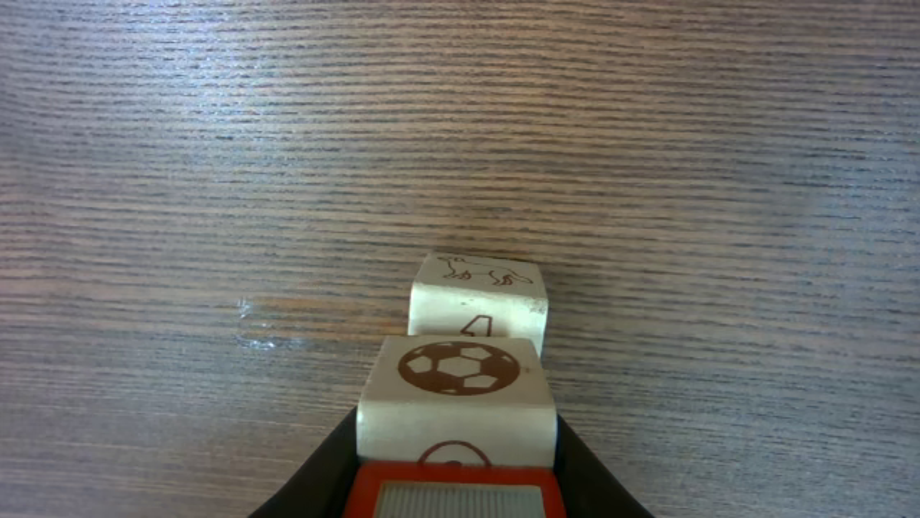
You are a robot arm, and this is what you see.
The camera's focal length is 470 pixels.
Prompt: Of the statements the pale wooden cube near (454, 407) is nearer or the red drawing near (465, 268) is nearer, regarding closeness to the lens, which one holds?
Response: The pale wooden cube is nearer.

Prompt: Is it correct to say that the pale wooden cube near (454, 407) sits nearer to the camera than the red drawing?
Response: Yes.

